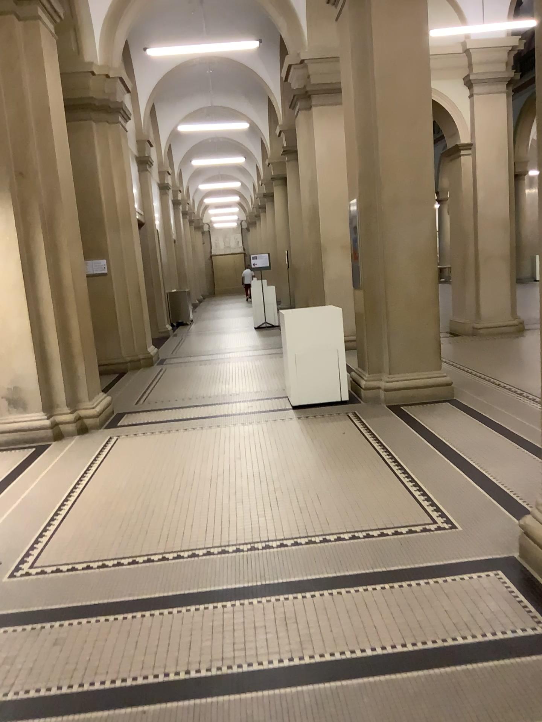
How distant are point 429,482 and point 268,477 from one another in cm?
111

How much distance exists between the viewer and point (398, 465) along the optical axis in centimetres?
425

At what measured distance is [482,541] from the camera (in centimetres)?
307

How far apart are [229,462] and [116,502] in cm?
96

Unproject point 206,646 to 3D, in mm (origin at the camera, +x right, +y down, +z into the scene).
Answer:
(-264, 1150, 2406)

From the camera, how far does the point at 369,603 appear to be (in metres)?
2.60

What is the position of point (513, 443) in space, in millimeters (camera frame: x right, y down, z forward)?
(1781, 619, 4430)

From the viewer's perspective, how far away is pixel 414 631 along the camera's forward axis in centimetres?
238

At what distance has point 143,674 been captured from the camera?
89.4 inches

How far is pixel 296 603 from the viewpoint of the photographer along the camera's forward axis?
8.69 feet

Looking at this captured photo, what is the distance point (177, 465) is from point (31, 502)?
108 cm

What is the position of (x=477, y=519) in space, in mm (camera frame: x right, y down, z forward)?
(1130, 883, 3314)

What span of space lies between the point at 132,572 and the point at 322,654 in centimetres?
119

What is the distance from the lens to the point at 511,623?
2.37 m

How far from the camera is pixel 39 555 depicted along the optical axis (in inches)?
131

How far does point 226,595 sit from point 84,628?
627mm

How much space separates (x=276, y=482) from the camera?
414 centimetres
